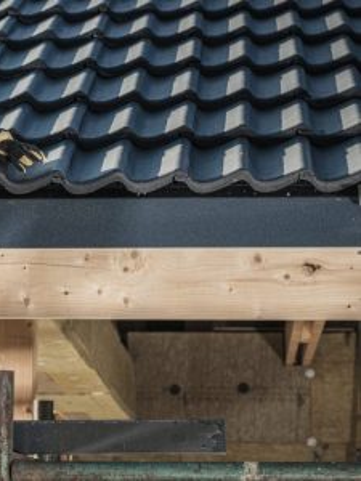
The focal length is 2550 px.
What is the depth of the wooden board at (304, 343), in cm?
1335.3
